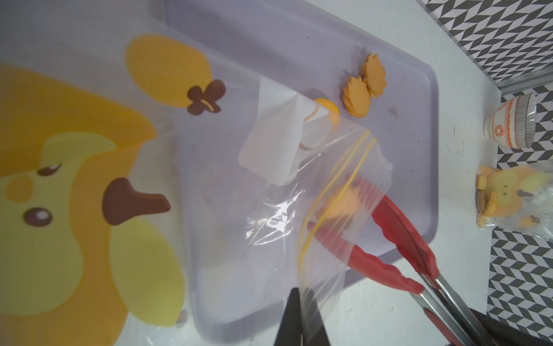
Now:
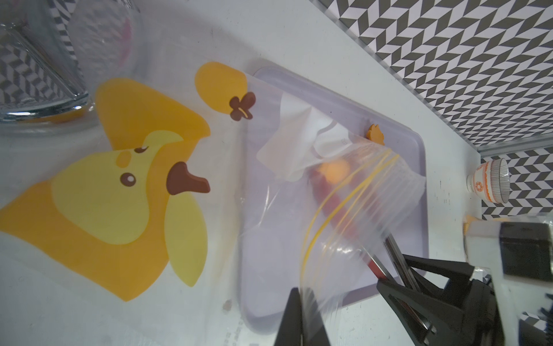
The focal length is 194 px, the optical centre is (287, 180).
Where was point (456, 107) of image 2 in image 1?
[479, 28]
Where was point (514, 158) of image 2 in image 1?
[541, 92]
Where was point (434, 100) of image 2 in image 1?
[451, 20]
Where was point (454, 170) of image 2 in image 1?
[470, 113]
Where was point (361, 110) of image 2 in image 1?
[355, 36]
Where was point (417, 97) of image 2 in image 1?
[430, 15]
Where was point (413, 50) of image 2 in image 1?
out of view
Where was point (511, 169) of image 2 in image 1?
[538, 105]
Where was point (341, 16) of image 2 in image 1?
out of view
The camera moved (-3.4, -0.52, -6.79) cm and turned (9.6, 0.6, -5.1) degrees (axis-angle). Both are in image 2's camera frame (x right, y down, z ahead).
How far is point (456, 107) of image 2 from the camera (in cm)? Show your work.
Match in image 1: (479, 28)
Lens distortion: small, but non-square pixels can throw off triangulation
Depth ≈ 49.3 cm
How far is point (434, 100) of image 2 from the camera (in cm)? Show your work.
Match in image 1: (451, 20)
Lens distortion: small, but non-square pixels can throw off triangulation
Depth ≈ 47.6 cm
